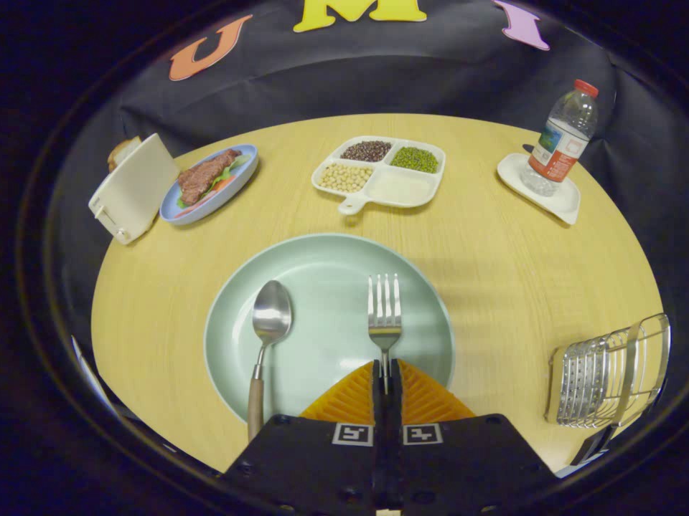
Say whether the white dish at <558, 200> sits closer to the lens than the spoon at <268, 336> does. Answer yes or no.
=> no
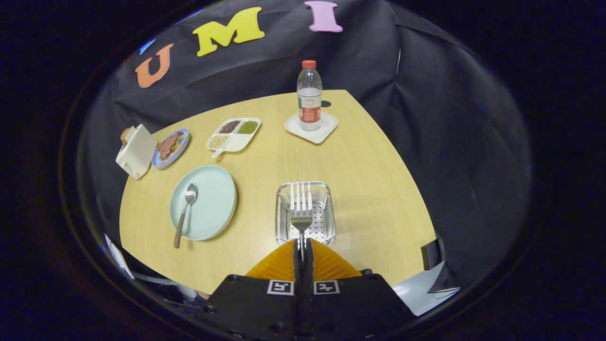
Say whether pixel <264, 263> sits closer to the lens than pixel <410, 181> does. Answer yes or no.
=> yes
